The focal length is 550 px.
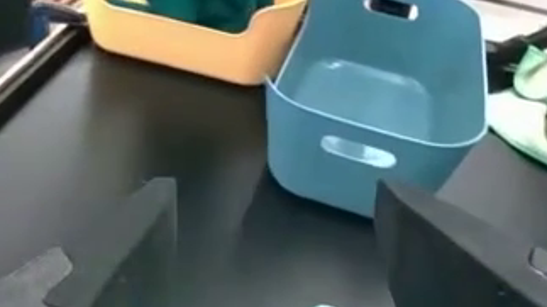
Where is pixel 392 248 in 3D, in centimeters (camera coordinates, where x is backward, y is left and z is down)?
(-10.0, -2.0, 1.6)

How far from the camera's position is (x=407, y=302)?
95mm

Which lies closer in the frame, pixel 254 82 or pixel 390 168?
pixel 390 168

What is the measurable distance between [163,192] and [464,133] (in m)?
0.45

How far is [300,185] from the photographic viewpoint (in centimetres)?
50.5

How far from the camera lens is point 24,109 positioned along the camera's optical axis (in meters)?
0.56

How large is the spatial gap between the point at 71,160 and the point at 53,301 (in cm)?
48.9

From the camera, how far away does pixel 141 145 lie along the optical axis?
0.55m

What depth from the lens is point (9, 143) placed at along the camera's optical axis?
1.707ft

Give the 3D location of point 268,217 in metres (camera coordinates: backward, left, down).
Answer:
(-0.504, 0.006, 0.057)

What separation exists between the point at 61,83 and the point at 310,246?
1.084 ft

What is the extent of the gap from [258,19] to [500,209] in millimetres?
302

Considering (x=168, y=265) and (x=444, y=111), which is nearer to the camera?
(x=168, y=265)

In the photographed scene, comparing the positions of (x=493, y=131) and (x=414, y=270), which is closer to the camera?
(x=414, y=270)

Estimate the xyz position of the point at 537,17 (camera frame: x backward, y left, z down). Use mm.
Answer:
(-2683, -1262, -655)

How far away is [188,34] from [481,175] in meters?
0.34

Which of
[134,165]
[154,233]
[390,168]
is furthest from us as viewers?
[134,165]

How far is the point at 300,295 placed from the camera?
453 mm

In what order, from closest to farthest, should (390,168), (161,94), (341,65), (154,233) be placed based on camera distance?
(154,233)
(390,168)
(161,94)
(341,65)

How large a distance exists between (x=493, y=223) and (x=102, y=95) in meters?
0.42

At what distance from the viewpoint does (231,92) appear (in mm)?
624

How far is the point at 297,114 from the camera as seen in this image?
1.463 ft

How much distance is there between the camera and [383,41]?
65.7cm
